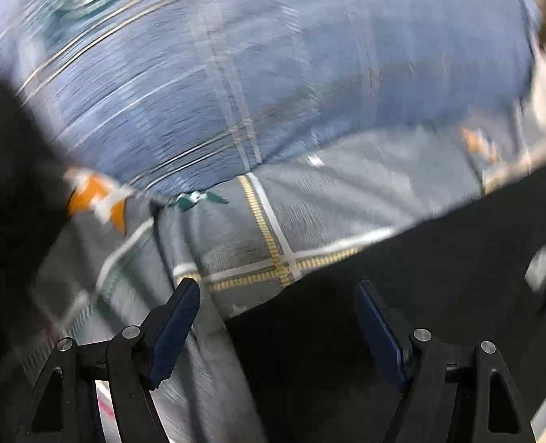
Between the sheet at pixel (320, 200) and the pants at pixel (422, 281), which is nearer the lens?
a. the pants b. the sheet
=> a
